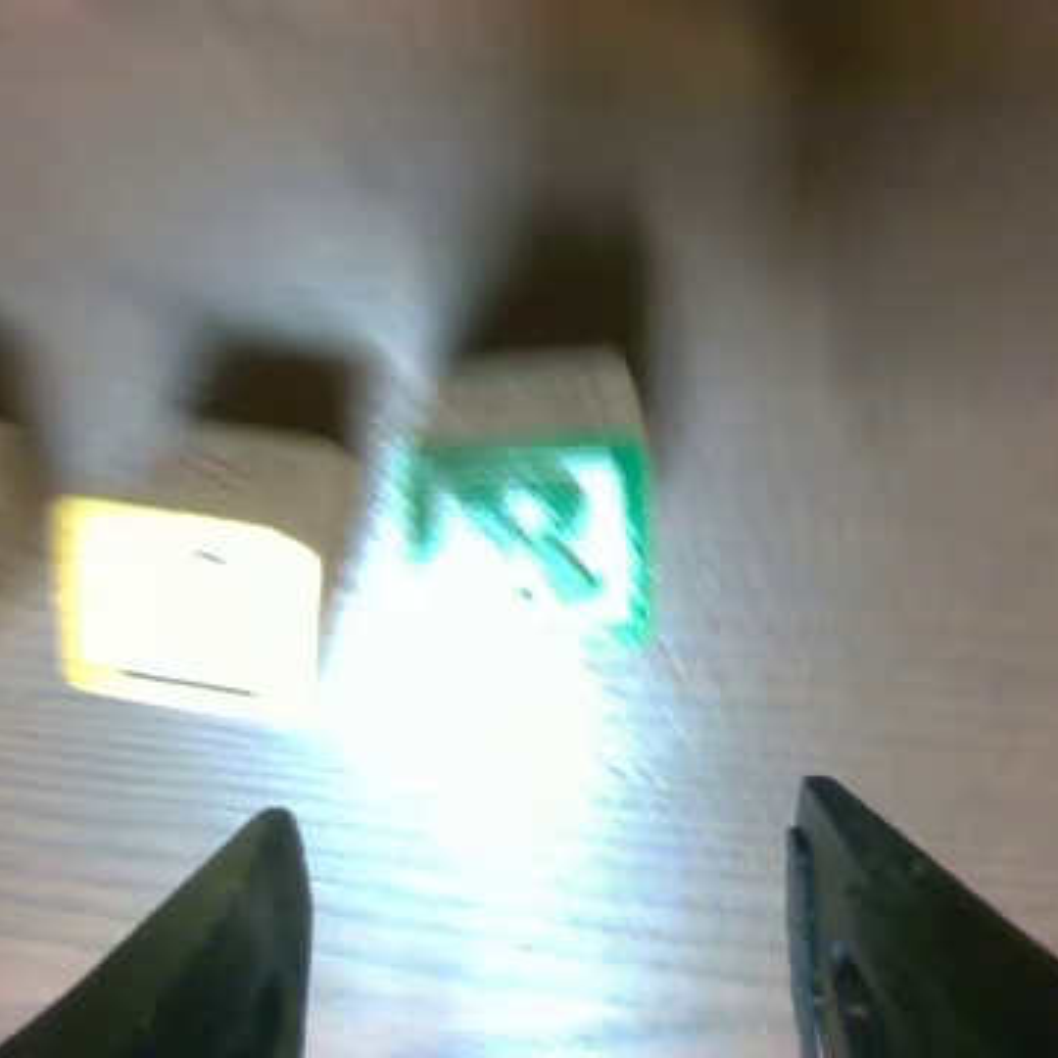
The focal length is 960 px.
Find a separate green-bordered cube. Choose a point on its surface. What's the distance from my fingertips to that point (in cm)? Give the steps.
Where the fingertips would meet: pixel (520, 874), depth ≈ 9.5 cm
Separate green-bordered cube: pixel (527, 509), depth ≈ 12.0 cm
Forward = object depth − fingertip depth = 12.0 − 9.5 = 2.5 cm
Right of the fingertips ≈ 0.1 cm
Down from the fingertips ≈ -3.7 cm
Total distance = √(forward² + right² + down²) = √(2.5² + 0.1² + (-3.7)²) = 4.5 cm
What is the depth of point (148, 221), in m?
0.135
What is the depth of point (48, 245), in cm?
13.7
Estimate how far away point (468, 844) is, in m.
0.182
